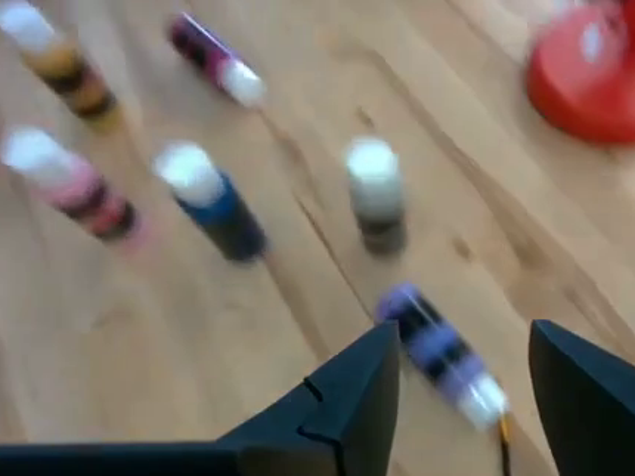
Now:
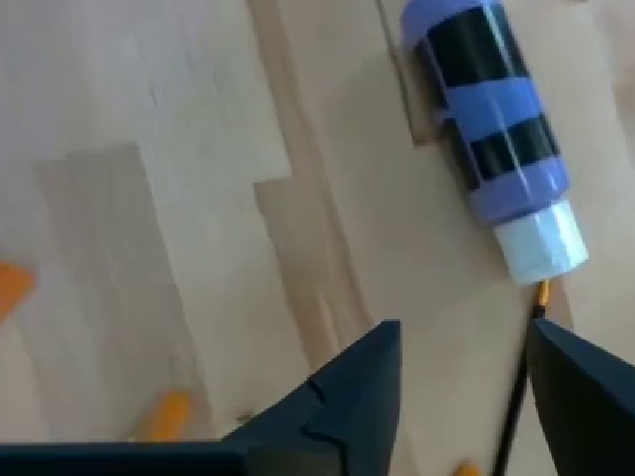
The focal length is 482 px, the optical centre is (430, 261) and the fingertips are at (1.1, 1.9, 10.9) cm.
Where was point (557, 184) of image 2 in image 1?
[477, 369]
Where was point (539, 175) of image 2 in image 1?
[464, 369]
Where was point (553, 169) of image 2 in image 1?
[471, 363]
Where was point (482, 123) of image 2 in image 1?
[426, 353]
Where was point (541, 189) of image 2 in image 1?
[468, 376]
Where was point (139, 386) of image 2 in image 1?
out of view
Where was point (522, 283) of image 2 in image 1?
[482, 429]
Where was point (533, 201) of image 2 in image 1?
[468, 384]
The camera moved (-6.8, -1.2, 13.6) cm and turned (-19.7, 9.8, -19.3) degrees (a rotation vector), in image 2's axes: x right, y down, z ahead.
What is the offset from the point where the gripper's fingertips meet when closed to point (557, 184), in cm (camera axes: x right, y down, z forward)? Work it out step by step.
Match in image 1: (477, 369)
Lens distortion: small
Corrected for the turn = (477, 369) rotated by (19.7, -9.8, 19.3) degrees = (385, 199)
Disparity in x = 385 - 557 = -172 px
Pixels from centre = 385 - 430 = -45 px
Depth = (focal length × move right - pixels from centre × move ahead) / disparity = (482 × (-6.8) - (-45) × 13.6) / (-172) = (-3277.6 - (-612)) / (-172) = -2665.6 / (-172) = 15.5 cm
Right of the camera = (x - centre x) × depth / focal length = (557 - 430) × 15.5 / 482 = 4.1 cm
Down from the camera = (y - centre y) × depth / focal length = (184 - 261) × 15.5 / 482 = -2.5 cm
Offset = (right, down, depth) - fingertips = (4.1, -2.5, 15.5) - (1.1, 1.9, 10.9) = (3.0, -4.4, 4.6) cm
Between the fingers? no
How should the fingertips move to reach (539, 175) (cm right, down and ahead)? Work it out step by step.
Match in image 1: (464, 369)
Lens distortion: small
Corrected for the turn = (464, 369) rotated by (19.7, -9.8, 19.3) degrees = (373, 195)
Disparity in x = 373 - 539 = -166 px
Pixels from centre = 373 - 430 = -57 px
Depth = (focal length × move right - pixels from centre × move ahead) / disparity = (482 × (-6.8) - (-57) × 13.6) / (-166) = (-3277.6 - (-775.2)) / (-166) = -2502.4 / (-166) = 15.1 cm
Right of the camera = (x - centre x) × depth / focal length = (539 - 430) × 15.1 / 482 = 3.4 cm
Down from the camera = (y - centre y) × depth / focal length = (175 - 261) × 15.1 / 482 = -2.7 cm
Offset = (right, down, depth) - fingertips = (3.4, -2.7, 15.1) - (1.1, 1.9, 10.9) = (2.3, -4.6, 4.2) cm
Between the fingers? no
